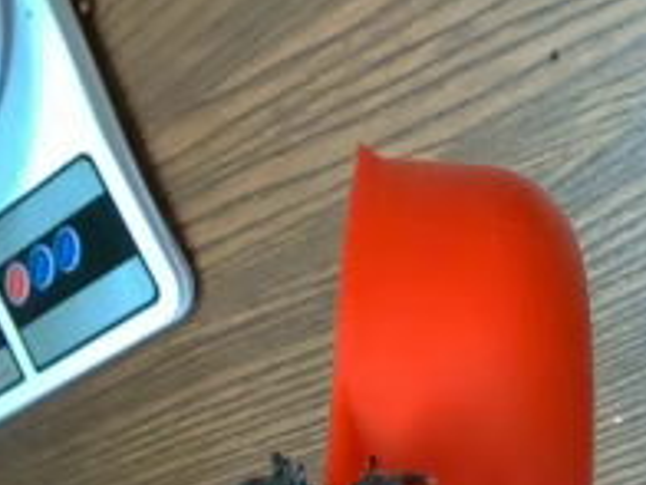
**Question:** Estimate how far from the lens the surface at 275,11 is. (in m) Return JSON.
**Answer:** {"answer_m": 0.336}

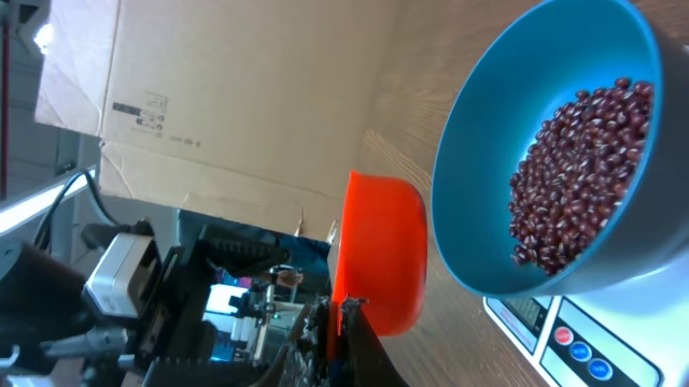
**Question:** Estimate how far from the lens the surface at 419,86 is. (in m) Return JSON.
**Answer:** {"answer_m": 0.652}

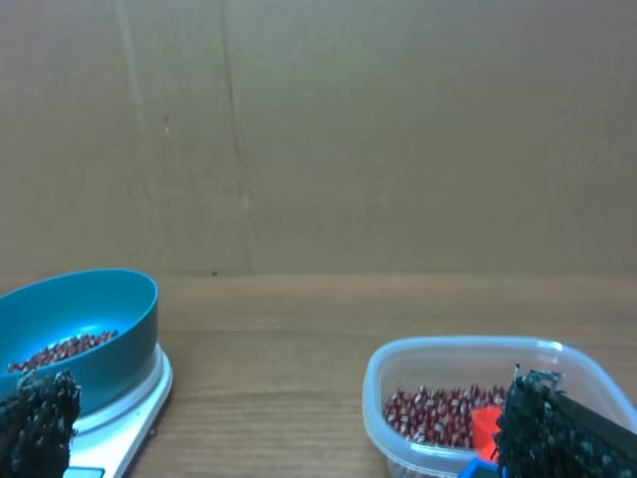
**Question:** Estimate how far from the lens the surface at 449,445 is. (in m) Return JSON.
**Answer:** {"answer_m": 0.303}

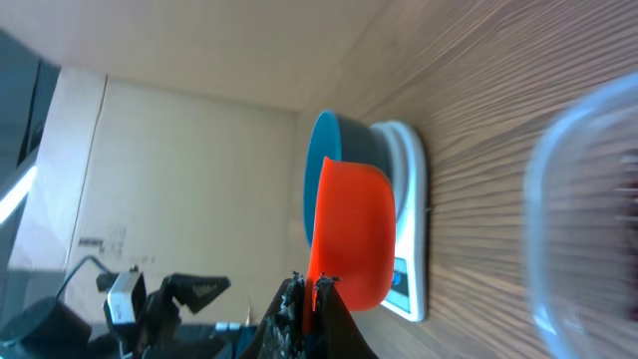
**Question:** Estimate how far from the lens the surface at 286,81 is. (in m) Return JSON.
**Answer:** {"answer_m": 0.880}

